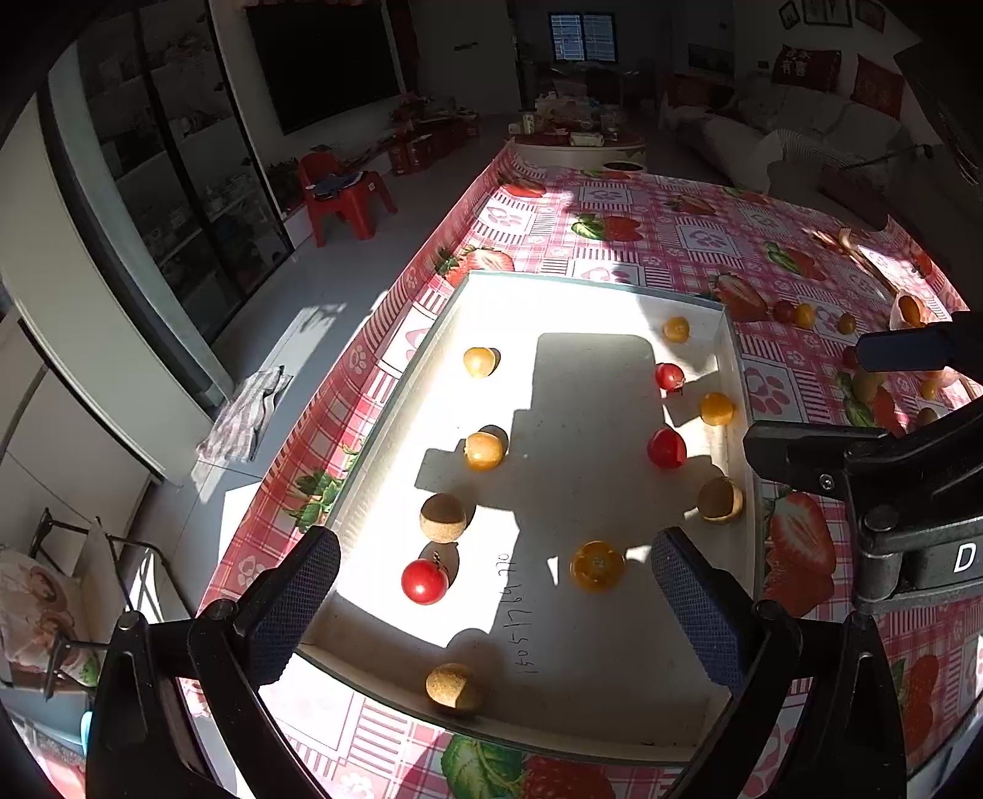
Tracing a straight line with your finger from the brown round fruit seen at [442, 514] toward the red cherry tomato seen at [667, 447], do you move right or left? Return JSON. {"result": "right"}
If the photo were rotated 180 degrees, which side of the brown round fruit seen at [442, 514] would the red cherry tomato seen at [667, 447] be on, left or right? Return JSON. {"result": "left"}
